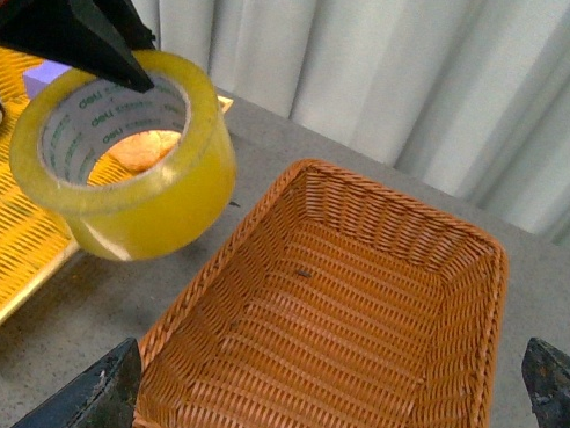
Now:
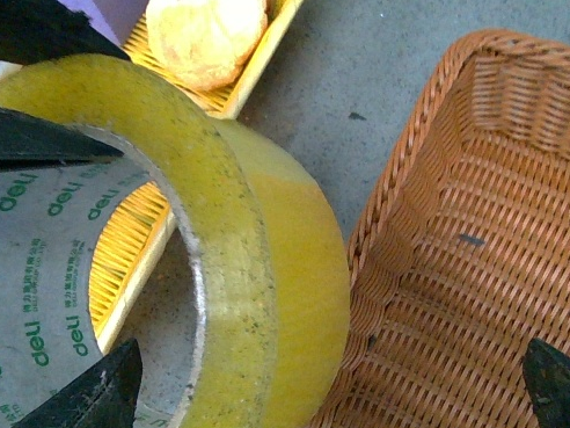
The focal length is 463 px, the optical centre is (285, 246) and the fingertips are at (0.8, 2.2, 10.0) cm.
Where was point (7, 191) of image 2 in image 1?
[87, 98]
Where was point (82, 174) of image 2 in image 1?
[117, 108]
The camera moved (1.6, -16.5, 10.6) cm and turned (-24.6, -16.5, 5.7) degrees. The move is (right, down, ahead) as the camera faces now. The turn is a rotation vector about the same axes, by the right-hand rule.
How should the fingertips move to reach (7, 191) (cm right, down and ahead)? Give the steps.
Same point in image 1: (87, 98)
Lens distortion: small
Corrected for the turn = (87, 98) rotated by (24.6, 16.5, -5.7) degrees = (176, -126)
Shift in y = -126 - 191 = -317 px
Pixels from centre = -126 - 246 = -372 px
Depth = (focal length × move down - pixels from centre × move ahead) / shift = (463 × (-16.5) - (-372) × 10.6) / (-317) = (-7639.5 - (-3943.2)) / (-317) = -3696.3 / (-317) = 11.7 cm
Right of the camera = (x - centre x) × depth / focal length = (7 - 285) × 11.7 / 463 = -7.0 cm
Down from the camera = (y - centre y) × depth / focal length = (191 - 246) × 11.7 / 463 = -1.4 cm
Offset = (right, down, depth) - fingertips = (-7.0, -1.4, 11.7) - (0.8, 2.2, 10.0) = (-7.8, -3.6, 1.7) cm
Between the fingers? no
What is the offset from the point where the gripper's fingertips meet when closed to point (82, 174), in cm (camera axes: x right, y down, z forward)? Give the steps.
Same point in image 1: (117, 108)
Lens distortion: small
Corrected for the turn = (117, 108) rotated by (24.6, 16.5, -5.7) degrees = (210, -121)
Shift in y = -121 - 174 = -295 px
Pixels from centre = -121 - 246 = -367 px
Depth = (focal length × move down - pixels from centre × move ahead) / shift = (463 × (-16.5) - (-367) × 10.6) / (-295) = (-7639.5 - (-3890.2)) / (-295) = -3749.3 / (-295) = 12.7 cm
Right of the camera = (x - centre x) × depth / focal length = (82 - 285) × 12.7 / 463 = -5.6 cm
Down from the camera = (y - centre y) × depth / focal length = (174 - 246) × 12.7 / 463 = -2.0 cm
Offset = (right, down, depth) - fingertips = (-5.6, -2.0, 12.7) - (0.8, 2.2, 10.0) = (-6.4, -4.2, 2.7) cm
Between the fingers? no
